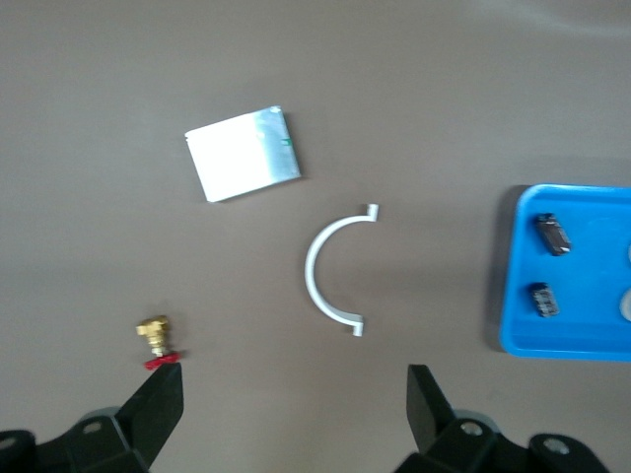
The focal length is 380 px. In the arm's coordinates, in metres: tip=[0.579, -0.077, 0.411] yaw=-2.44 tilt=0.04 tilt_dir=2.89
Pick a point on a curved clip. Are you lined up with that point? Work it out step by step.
Curved clip: at (311, 268)
Spot straight below the gripper: (306, 249)
Error right in the image ≈ 0.007 m
Error up in the image ≈ -0.027 m
Image right, in the arm's axes = (cos(yaw), sin(yaw)) = (cos(-2.44), sin(-2.44)) = (-0.764, -0.645)
Image up, in the arm's axes = (-sin(yaw), cos(yaw)) = (0.645, -0.764)
Move = error right × image right + error up × image up = 0.007 × (-0.764, -0.645) + (-0.027) × (0.645, -0.764) = (-0.023, 0.016) m
New position = tip + move = (0.579, -0.077) + (-0.023, 0.016) = (0.556, -0.061) m
Length of the move = √((-0.023)² + 0.016²) = 0.028 m
Lined up (within 0.02 m)? 0.028 ≥ 0.02, so no
